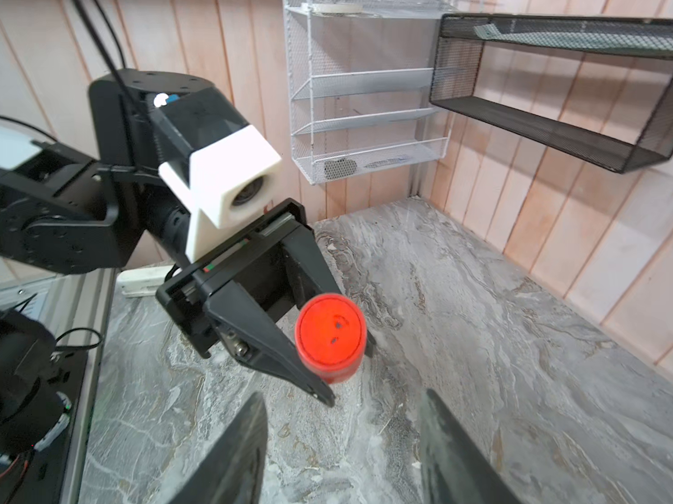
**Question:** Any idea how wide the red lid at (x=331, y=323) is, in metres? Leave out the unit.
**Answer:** 0.032

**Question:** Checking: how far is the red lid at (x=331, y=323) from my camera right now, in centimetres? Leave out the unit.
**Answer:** 13.8

